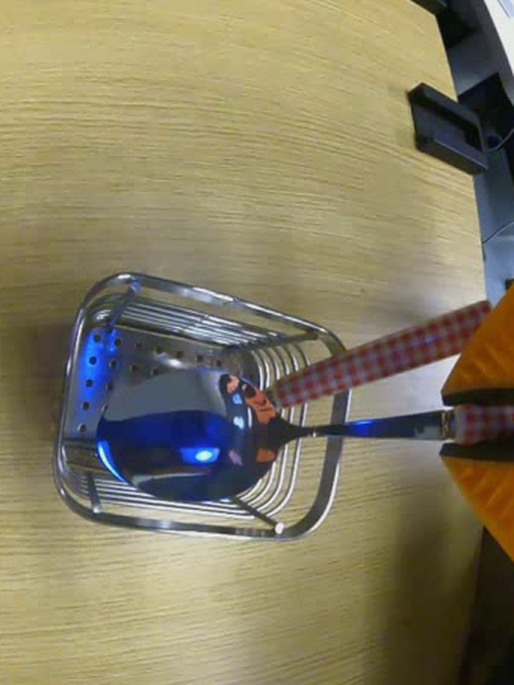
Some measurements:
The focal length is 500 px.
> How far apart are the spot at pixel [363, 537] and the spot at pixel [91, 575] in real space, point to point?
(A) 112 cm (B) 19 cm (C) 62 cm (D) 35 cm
B
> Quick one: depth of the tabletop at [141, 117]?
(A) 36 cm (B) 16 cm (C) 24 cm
C
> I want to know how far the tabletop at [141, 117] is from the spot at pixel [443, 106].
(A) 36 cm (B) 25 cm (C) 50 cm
B
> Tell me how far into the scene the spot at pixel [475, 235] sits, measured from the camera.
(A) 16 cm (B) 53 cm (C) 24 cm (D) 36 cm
D
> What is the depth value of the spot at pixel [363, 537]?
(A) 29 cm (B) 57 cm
A
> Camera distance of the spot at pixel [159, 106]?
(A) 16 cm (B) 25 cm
B
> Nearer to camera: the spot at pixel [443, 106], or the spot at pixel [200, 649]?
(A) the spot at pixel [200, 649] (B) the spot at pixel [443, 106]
A
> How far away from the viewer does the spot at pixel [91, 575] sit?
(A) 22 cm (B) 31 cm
A
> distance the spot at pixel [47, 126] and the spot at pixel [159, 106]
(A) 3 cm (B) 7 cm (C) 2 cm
B
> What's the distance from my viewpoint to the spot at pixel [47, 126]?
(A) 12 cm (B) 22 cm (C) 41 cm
B
